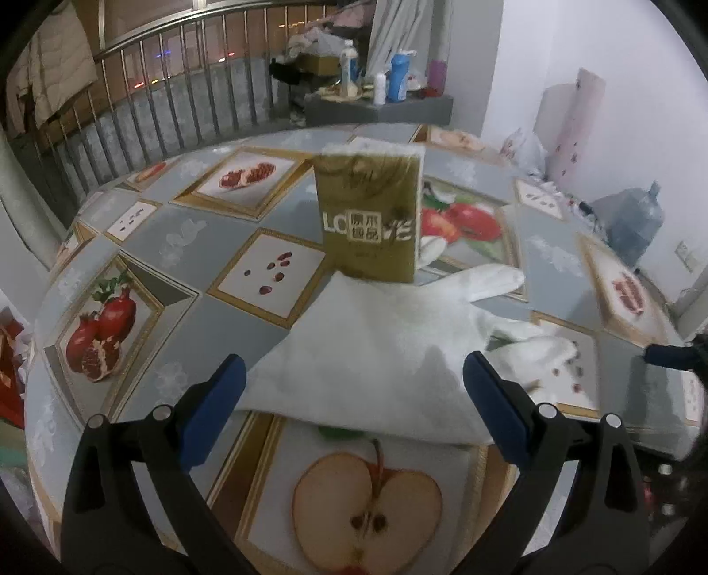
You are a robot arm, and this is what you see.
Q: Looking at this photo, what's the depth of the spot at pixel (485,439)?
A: It's roughly 4.2 inches from the lens.
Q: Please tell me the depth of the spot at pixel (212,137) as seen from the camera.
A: Looks like 66.3 inches.
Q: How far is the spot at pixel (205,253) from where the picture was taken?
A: I'd say 7.3 inches.
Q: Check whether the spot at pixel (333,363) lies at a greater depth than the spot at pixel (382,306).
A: no
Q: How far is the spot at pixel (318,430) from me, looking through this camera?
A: Looks like 4.5 inches.
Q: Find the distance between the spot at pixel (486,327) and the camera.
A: The spot at pixel (486,327) sits about 5.6 inches away.
